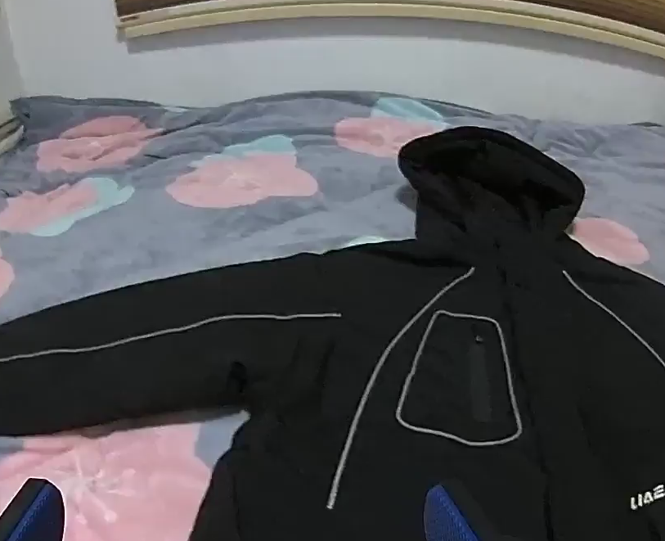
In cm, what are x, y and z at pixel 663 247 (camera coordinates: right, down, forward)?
(50.2, -5.3, 64.2)

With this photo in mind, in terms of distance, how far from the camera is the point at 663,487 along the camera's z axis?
0.298 metres

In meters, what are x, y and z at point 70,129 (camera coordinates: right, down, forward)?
(-0.575, -0.340, 1.008)

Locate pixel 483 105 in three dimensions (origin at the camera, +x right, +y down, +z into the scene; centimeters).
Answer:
(33.5, -36.4, 103.2)

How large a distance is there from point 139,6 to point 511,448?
1048 millimetres

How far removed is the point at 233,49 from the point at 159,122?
0.224 m

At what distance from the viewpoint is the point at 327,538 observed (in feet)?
0.926

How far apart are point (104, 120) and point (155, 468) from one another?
0.916 m

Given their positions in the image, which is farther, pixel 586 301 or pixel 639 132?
pixel 639 132

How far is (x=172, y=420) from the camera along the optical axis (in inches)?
15.03

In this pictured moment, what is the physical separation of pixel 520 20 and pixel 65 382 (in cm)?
101.4

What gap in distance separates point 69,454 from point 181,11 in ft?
2.985

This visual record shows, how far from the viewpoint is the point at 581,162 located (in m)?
0.866

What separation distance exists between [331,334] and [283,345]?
0.177ft

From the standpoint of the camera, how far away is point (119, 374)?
0.391 m

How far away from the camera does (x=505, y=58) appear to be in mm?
968

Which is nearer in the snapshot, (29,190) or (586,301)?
(586,301)

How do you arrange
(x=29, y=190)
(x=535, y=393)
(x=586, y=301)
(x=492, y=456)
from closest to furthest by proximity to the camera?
(x=492, y=456)
(x=535, y=393)
(x=586, y=301)
(x=29, y=190)

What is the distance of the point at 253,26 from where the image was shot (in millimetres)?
967

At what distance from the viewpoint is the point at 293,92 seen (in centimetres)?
104.7

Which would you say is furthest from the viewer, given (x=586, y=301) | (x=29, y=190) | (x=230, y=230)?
(x=29, y=190)

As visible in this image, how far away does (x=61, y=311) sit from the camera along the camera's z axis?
1.587 ft

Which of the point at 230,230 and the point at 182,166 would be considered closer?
the point at 230,230
